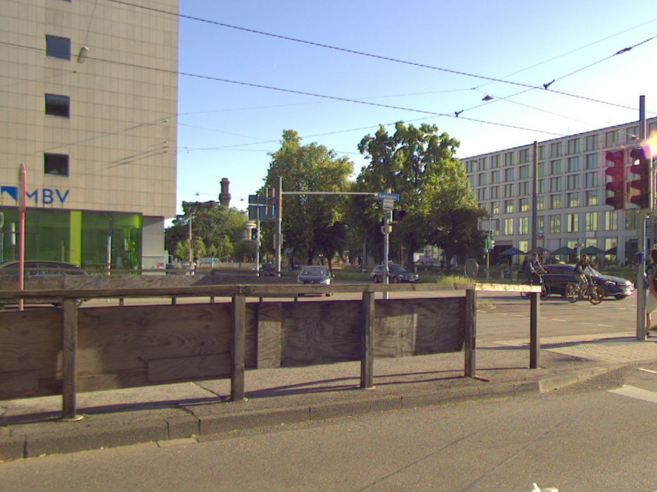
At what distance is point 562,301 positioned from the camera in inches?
825

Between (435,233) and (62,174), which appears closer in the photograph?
(62,174)

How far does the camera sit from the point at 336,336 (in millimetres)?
6366

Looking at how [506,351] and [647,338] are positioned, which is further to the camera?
[647,338]

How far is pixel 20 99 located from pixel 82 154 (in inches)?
166

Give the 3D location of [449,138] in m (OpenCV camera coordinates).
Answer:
(13.43, -11.45, 67.42)

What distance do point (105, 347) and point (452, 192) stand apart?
178 feet

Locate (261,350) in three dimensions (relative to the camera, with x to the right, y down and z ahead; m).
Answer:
(-0.64, 0.98, 5.98)

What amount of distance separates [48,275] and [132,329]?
40.5 feet

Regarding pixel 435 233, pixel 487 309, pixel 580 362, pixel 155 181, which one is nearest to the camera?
pixel 580 362

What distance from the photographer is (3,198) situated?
3558 cm

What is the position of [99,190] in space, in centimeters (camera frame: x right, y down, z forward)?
(-1374, -322, 3787)

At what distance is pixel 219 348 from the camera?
5.76m

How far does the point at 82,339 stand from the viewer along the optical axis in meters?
5.26

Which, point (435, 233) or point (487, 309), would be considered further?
point (435, 233)

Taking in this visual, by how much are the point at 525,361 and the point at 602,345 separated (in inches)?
98.6

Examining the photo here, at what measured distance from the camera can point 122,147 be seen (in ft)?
126

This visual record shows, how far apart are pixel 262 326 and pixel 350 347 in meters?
1.05

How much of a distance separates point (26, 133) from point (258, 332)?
35119 mm

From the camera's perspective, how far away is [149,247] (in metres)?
39.4

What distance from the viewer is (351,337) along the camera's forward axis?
6417mm

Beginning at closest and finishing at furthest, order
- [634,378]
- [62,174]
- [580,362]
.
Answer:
[634,378] → [580,362] → [62,174]

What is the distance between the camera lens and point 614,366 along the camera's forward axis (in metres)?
8.20
